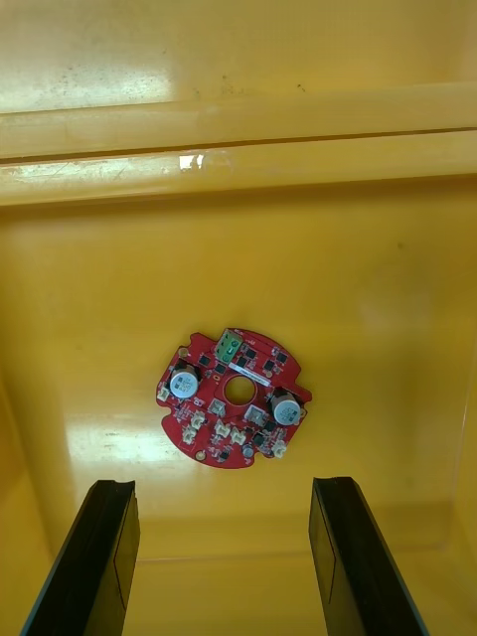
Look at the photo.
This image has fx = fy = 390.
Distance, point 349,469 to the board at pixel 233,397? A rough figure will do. 10 cm
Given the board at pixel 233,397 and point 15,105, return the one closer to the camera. point 15,105
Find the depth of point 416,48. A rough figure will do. 19 cm
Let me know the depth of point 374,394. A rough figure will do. 25 cm
